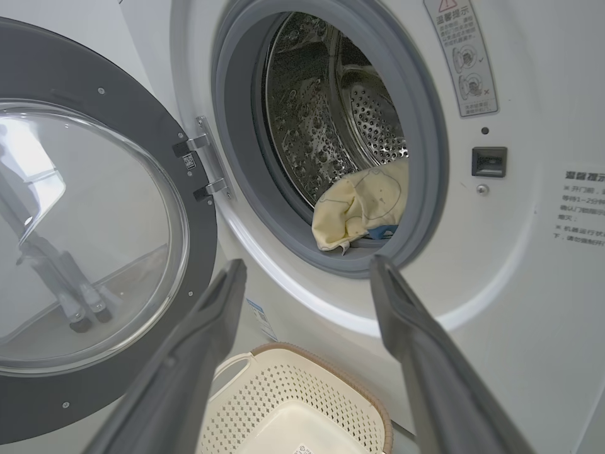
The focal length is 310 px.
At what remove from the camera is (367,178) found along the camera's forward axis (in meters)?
0.413

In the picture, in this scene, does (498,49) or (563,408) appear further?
(563,408)

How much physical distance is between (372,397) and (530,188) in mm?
345

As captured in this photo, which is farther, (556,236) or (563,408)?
(563,408)

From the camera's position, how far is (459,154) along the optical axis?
0.224m

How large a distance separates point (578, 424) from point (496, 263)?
0.159m

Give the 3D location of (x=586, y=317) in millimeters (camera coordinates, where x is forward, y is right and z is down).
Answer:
(199, 190, 61)

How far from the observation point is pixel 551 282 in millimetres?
205

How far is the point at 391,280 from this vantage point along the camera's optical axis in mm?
82

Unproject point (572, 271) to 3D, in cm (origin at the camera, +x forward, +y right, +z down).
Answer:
(19.1, 17.2, 2.8)

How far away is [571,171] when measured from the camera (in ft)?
0.544

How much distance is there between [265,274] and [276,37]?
1.188ft

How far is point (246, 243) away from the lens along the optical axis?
0.542 meters

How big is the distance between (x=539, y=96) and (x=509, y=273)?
126 mm

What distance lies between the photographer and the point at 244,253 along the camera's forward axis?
0.565 metres

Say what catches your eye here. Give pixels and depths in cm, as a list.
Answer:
- grey gasket (234, 125): 42.8 cm
- soft pale yellow clothes (360, 201): 41.2 cm

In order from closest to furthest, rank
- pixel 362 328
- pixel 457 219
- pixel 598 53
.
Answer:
pixel 598 53 < pixel 457 219 < pixel 362 328

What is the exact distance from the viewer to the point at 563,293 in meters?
0.202
